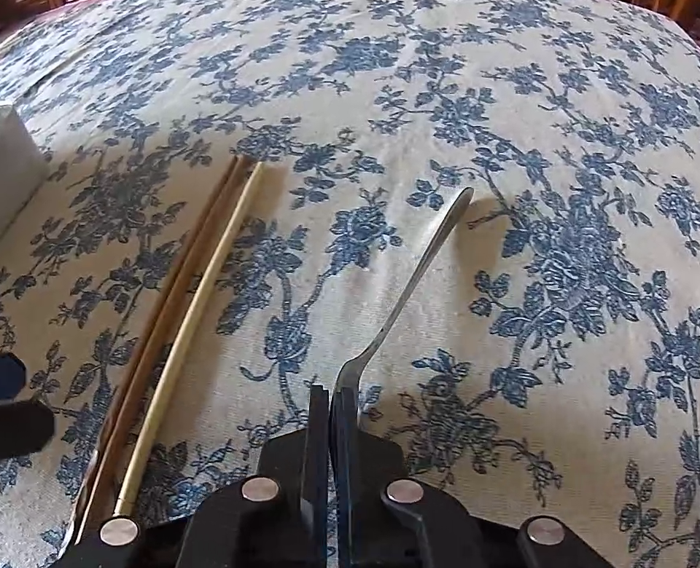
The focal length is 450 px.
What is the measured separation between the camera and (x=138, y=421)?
5.65 inches

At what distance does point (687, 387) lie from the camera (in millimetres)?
134

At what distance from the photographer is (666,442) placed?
123 mm

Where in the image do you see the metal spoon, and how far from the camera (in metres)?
(410, 281), 0.173 metres

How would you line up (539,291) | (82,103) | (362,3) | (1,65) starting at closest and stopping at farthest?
(539,291) → (82,103) → (362,3) → (1,65)

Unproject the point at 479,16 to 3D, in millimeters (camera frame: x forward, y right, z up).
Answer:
(340, 118, 240)

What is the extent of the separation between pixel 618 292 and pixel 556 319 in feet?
0.114

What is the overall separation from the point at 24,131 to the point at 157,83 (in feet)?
0.385

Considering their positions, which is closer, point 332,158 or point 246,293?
point 246,293

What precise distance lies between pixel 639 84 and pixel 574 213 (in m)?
0.185

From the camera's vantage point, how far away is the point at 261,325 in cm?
16.5

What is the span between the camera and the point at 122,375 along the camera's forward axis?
6.08 inches

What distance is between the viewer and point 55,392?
0.494 ft

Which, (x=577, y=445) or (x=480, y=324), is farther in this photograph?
(x=480, y=324)

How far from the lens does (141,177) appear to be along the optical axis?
0.746ft

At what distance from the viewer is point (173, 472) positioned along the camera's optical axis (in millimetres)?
132

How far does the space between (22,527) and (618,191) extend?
0.305m

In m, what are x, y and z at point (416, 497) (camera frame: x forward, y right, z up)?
(0.077, 0.013, -0.040)
